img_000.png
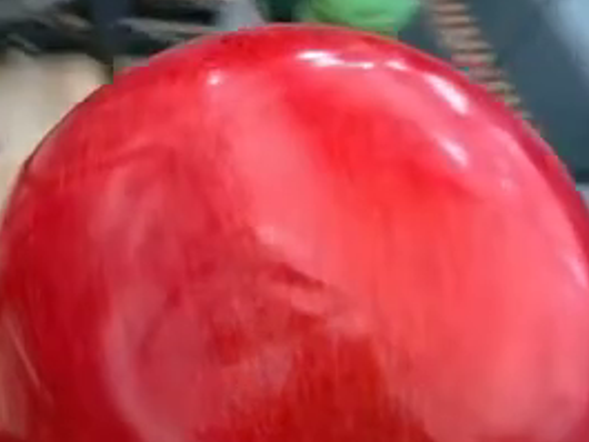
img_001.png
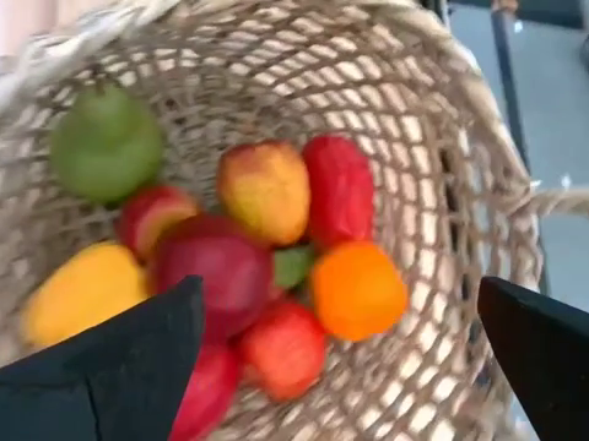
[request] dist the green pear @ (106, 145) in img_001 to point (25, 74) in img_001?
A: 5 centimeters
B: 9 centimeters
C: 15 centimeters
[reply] C
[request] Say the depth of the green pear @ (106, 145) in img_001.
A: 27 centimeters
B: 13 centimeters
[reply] A
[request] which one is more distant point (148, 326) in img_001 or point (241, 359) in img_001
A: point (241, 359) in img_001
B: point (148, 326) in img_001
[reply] A
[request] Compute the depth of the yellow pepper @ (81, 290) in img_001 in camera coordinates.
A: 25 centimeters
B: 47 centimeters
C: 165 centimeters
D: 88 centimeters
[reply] A
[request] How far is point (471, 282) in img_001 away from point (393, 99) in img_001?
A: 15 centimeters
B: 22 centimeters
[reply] A
